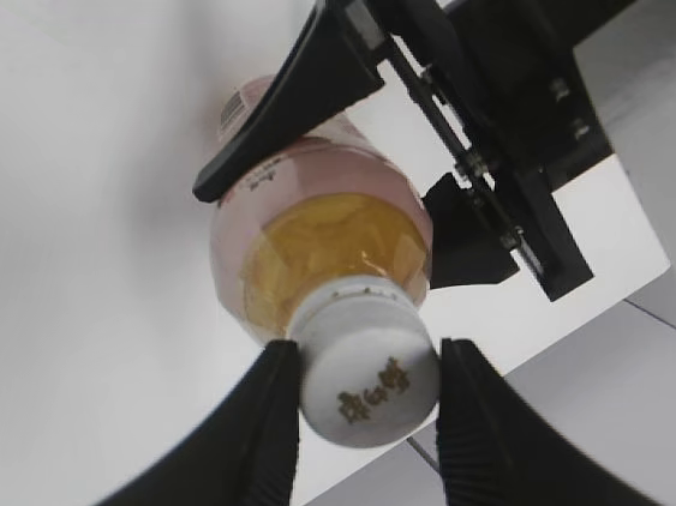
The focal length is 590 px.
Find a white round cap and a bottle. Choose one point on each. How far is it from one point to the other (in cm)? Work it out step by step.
White round cap: at (370, 380), depth ≈ 11.2 cm
Bottle: at (322, 233), depth ≈ 14.0 cm
Difference in the image plane ≈ 3.2 cm
Depth difference = 14.0 − 11.2 = 2.8 cm
Total distance = √(difference in the image plane² + depth difference²) = √(3.2² + 2.8²) = 4.3 cm
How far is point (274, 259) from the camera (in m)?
0.14
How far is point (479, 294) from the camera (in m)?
0.53
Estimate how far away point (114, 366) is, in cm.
33.4
